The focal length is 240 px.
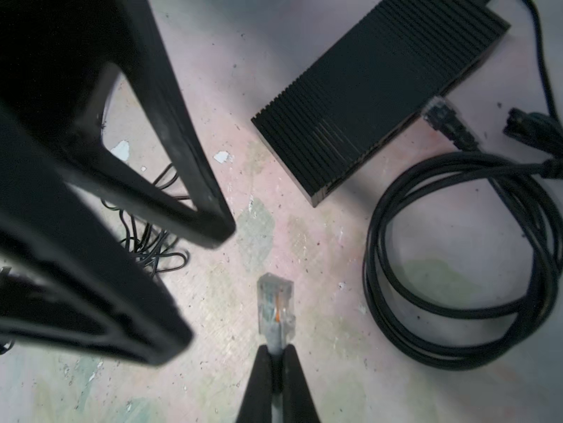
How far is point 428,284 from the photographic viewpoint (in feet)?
0.495

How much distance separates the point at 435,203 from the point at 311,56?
0.449 ft

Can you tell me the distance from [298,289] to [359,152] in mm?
93

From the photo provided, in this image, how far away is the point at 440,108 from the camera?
0.497 ft

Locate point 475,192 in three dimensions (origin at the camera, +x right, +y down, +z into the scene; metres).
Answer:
(0.122, -0.011, 0.155)

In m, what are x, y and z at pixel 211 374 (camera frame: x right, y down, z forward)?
(-0.051, 0.111, 0.167)

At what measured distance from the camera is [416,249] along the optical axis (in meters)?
0.155

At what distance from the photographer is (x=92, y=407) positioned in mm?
182

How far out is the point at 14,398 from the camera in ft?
0.651

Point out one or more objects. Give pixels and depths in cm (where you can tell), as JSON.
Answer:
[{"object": "black cable coil", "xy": [460, 256]}, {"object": "black ribbed switch", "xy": [379, 92], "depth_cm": 15.1}, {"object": "clear plug", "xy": [275, 307]}]

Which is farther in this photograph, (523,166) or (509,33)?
(509,33)

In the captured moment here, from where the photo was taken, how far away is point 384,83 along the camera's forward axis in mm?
152

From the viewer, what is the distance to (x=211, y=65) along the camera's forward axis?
0.690ft

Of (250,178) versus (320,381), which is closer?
(320,381)

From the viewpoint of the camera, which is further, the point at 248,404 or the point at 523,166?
the point at 523,166

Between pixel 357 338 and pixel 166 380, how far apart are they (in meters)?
0.144

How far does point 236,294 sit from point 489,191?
0.177 metres

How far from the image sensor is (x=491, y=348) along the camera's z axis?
5.35 inches
